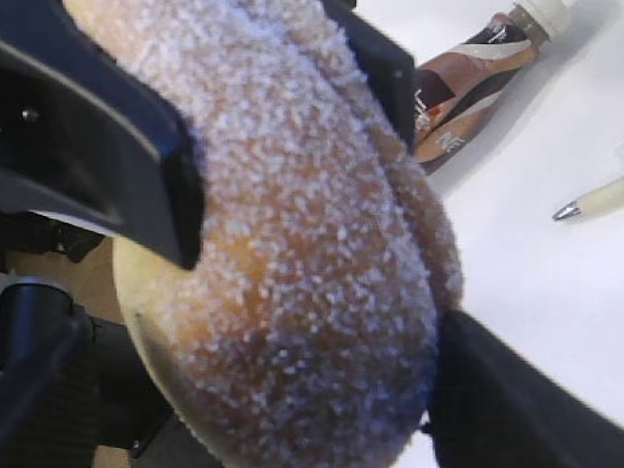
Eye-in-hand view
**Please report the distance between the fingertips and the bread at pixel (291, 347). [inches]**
1.0

